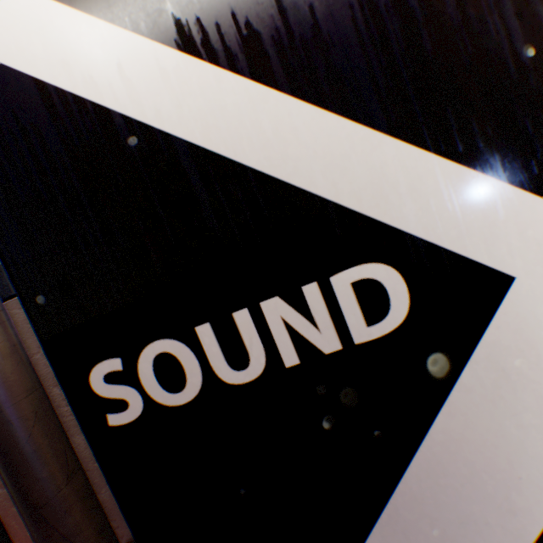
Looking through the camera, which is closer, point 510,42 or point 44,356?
point 510,42

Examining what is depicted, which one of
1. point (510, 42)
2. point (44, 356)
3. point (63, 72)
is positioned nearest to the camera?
point (510, 42)

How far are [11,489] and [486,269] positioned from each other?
1796 millimetres

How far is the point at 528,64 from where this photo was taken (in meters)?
0.81

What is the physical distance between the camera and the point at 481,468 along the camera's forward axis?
0.97 metres

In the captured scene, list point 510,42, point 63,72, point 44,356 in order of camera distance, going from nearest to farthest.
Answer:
point 510,42 < point 63,72 < point 44,356

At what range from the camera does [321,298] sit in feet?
3.11

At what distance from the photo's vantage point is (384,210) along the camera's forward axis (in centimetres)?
89

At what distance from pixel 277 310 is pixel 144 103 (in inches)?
33.3

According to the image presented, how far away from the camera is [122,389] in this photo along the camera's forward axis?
1.06 metres

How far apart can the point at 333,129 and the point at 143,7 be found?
739 mm

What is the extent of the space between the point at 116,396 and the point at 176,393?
0.81 ft

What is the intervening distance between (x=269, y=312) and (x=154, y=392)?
1.81 feet

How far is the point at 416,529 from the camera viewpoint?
1017 mm

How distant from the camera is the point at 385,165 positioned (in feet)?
2.88

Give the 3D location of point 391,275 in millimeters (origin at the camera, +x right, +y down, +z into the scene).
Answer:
(405, 13, 917)

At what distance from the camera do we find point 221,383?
102 cm

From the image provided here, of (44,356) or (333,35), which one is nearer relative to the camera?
(333,35)

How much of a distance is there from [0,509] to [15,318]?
106 cm

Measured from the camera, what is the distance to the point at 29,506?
956mm

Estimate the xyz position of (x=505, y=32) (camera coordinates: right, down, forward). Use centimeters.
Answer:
(69, -71, 80)

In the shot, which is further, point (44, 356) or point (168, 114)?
point (44, 356)

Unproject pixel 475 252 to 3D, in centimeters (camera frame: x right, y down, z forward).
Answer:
(66, -6, 88)
